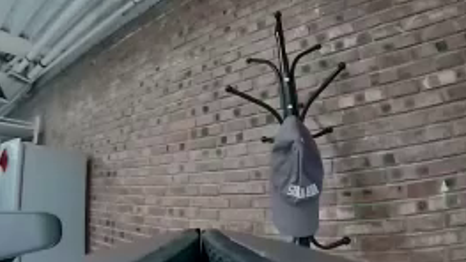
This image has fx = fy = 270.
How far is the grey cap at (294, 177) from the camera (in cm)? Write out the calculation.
Physical size ~ 12.0 cm
Opposite edges: (271, 177), (321, 177)
Apparent size = 321 - 271 = 50 px
Distance from the camera = focal length * physical size / apparent size = 270 * 12.0 / 50 = 64.8 cm
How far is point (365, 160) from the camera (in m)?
0.85
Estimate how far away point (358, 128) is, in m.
0.90
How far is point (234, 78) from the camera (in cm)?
131.2
